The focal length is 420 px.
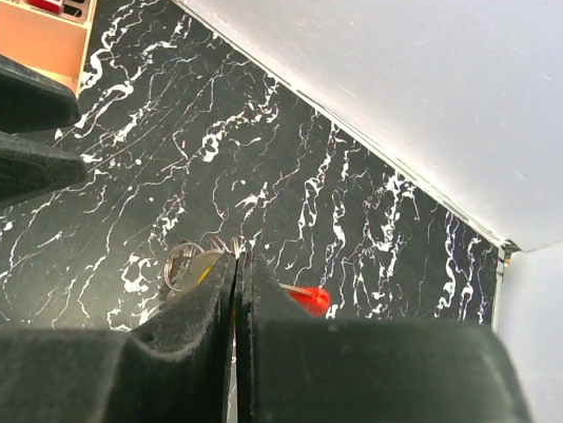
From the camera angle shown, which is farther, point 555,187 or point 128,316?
point 555,187

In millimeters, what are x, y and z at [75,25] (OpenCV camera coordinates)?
(-207, -187, 404)

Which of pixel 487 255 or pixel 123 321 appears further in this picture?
pixel 487 255

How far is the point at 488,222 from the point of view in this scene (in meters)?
0.77

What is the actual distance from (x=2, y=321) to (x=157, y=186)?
208 mm

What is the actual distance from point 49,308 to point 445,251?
1.918ft

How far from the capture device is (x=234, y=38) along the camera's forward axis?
2.060 ft

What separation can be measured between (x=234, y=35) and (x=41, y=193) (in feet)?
1.84

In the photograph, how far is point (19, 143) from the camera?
11.4 centimetres

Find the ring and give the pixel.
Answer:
(183, 265)

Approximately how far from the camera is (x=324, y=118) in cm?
66.6

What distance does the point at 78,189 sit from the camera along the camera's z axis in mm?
437

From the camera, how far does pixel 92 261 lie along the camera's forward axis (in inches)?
16.52

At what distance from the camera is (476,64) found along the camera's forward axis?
56.5cm

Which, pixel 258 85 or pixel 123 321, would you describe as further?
pixel 258 85

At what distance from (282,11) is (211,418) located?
61.6 centimetres

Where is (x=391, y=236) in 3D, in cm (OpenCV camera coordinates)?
(16.9, 3.9, 64.6)

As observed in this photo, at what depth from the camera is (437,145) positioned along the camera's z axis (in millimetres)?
685
